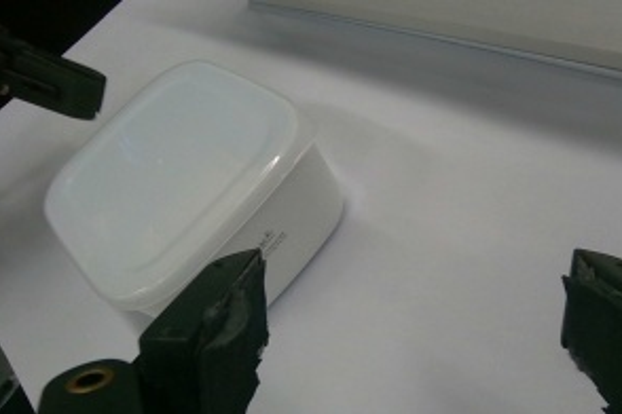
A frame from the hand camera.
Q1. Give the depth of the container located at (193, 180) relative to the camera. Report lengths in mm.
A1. Roughly 197 mm

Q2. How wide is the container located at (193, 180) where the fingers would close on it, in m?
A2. Roughly 0.109 m

